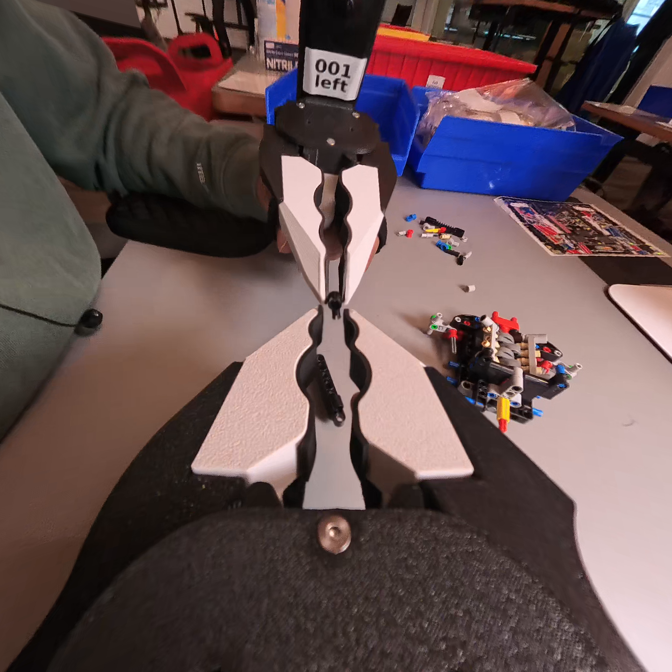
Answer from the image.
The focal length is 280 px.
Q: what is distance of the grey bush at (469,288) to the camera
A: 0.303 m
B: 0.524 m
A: A: 0.303 m
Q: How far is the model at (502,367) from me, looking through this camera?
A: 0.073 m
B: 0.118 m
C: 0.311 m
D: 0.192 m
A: D: 0.192 m
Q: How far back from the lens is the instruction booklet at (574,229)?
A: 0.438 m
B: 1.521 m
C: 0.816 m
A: A: 0.438 m
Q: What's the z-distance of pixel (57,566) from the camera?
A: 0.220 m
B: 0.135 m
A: B: 0.135 m
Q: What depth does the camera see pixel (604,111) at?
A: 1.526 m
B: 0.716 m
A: A: 1.526 m
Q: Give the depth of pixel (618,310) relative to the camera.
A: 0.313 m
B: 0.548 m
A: A: 0.313 m
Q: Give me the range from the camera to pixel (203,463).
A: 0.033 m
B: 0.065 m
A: B: 0.065 m
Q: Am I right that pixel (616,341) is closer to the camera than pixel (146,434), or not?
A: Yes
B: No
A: B: No
